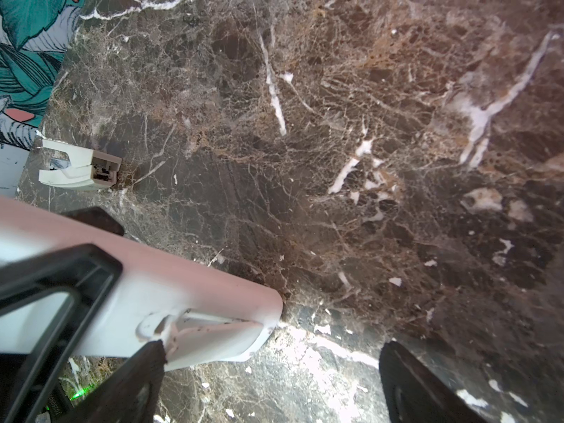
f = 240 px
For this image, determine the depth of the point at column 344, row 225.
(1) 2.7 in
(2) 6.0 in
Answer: 2
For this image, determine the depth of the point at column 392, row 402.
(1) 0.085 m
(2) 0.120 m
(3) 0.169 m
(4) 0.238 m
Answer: 1
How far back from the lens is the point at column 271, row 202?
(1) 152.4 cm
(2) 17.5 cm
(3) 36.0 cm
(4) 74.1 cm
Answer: 2
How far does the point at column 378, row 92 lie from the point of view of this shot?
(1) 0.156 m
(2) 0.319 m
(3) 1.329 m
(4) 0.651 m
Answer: 1
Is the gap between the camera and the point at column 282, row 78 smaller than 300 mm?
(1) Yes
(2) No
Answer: 1
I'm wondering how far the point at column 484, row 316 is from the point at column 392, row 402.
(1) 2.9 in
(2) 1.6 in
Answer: 1
